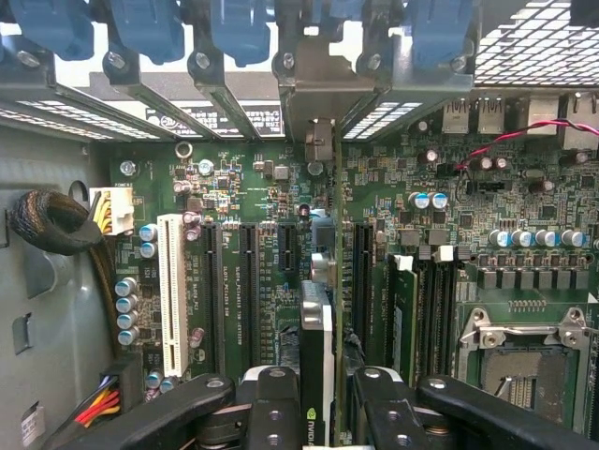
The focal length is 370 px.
> I'm checking: the CPU socket near (x=529, y=348) further than 500 mm from the camera? Yes or no?
no
> I'm checking: the blue clips near (x=239, y=28) further than 200 mm from the camera? Yes or no?
no
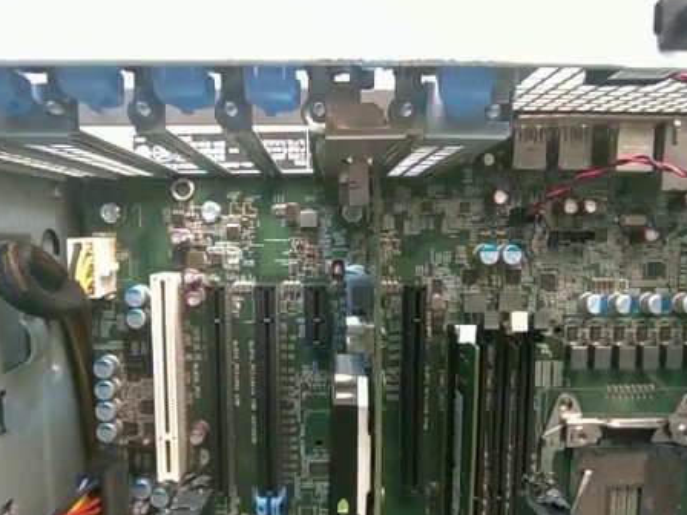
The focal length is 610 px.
> I'm checking: the gpu near (x=350, y=492) further than 90 mm from the camera? Yes or no?
yes
> I'm checking: the blue clips near (x=177, y=89) further than 58 mm from the camera? Yes or no?
yes
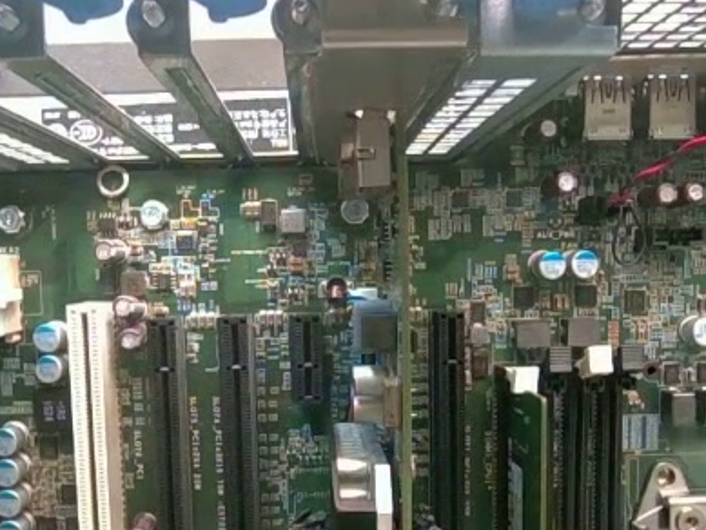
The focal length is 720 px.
> I'm checking: point (x=652, y=120) further than 460 mm from the camera? Yes or no?
no
> I'm checking: the motherboard near (x=240, y=244) further than 480 mm from the camera? Yes or no?
no
